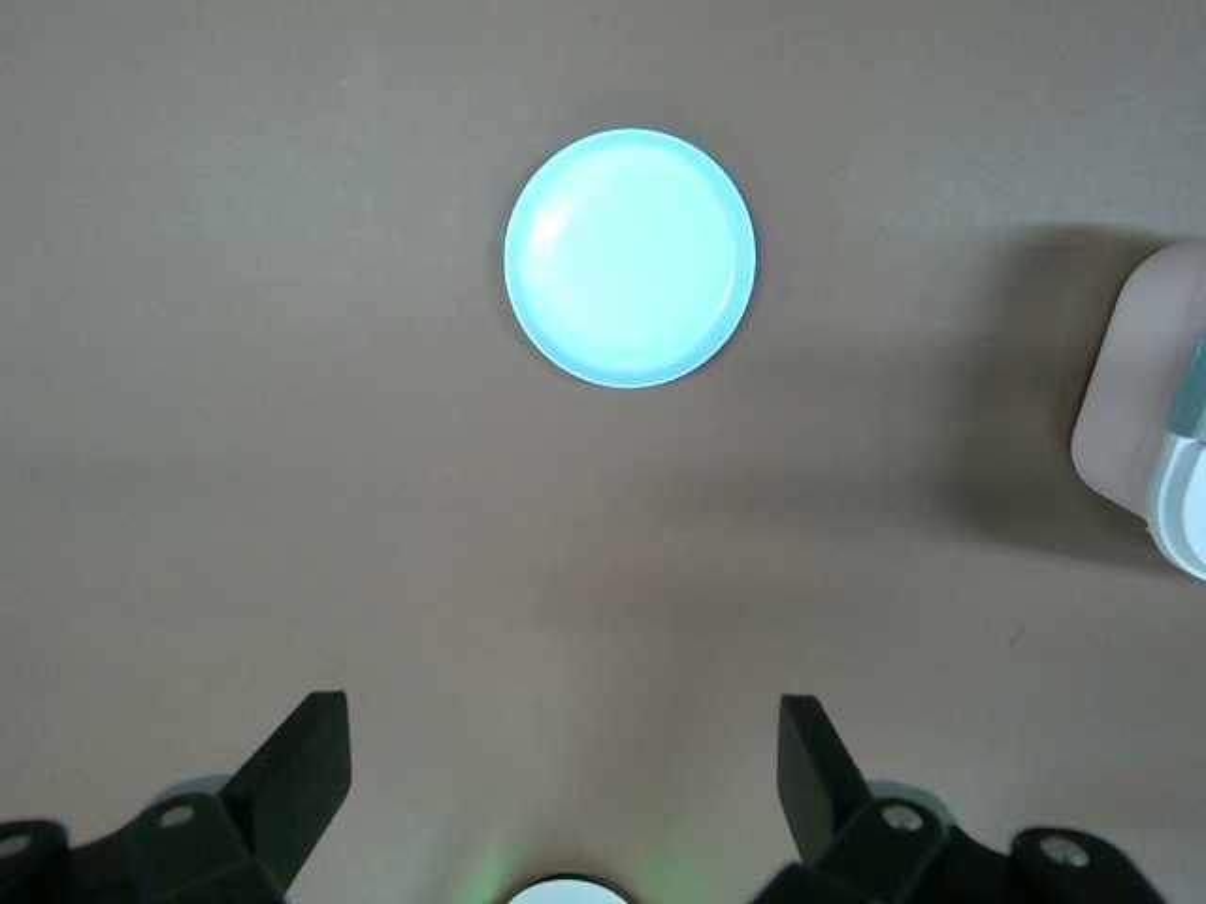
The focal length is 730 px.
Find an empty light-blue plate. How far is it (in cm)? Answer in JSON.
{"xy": [628, 258], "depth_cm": 54.6}
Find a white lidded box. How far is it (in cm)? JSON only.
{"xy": [1146, 403], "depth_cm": 48.3}
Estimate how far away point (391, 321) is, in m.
0.570
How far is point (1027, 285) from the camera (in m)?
0.554
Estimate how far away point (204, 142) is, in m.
0.540
